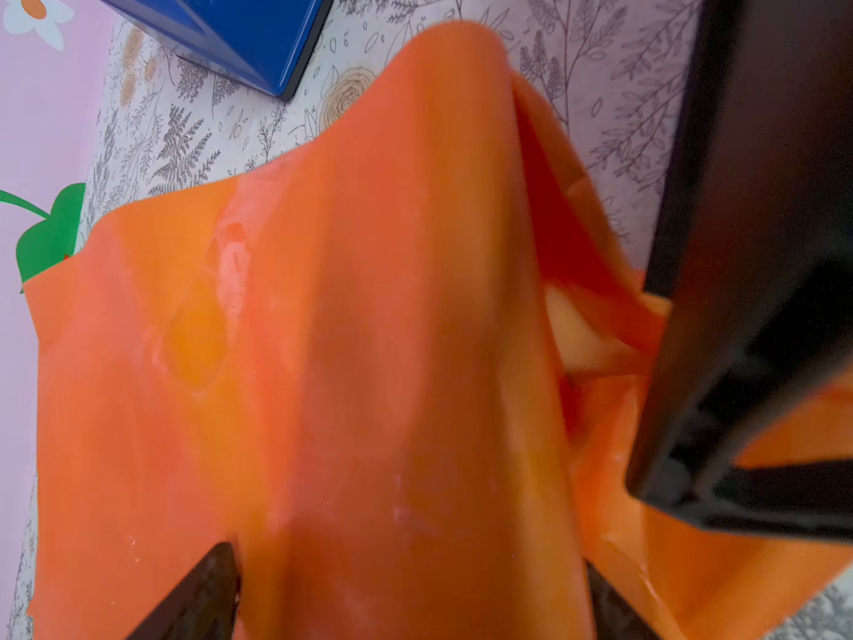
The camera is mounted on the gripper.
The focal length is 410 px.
what move, relative to the hand itself, reaches the blue tape dispenser
Measure in m. A rough figure will do.
You'd move 0.08 meters left, 0.12 meters up and 0.17 meters forward.
